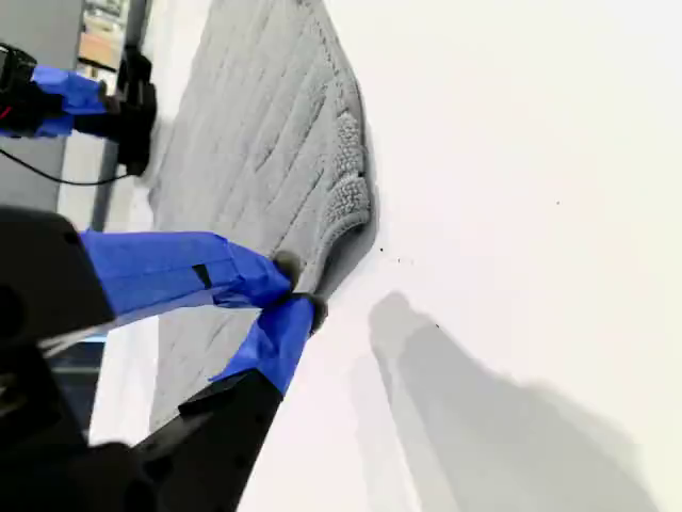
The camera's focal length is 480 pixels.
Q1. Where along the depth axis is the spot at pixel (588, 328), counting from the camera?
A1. 3.9 inches.

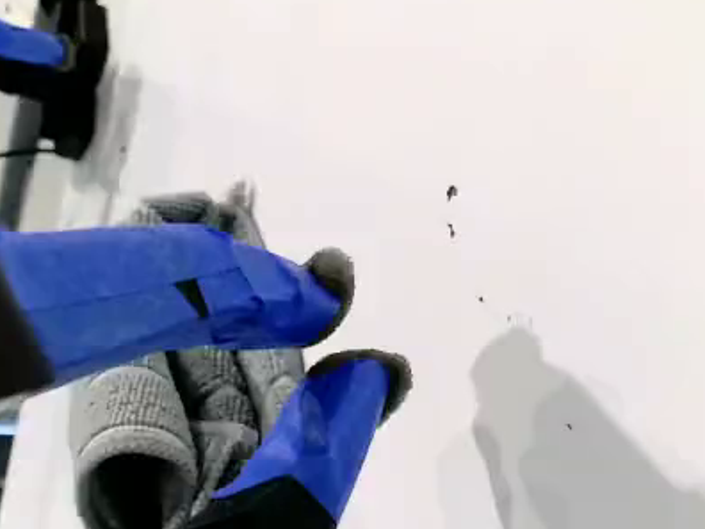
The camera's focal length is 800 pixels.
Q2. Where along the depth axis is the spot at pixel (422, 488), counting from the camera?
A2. 7.6 inches.

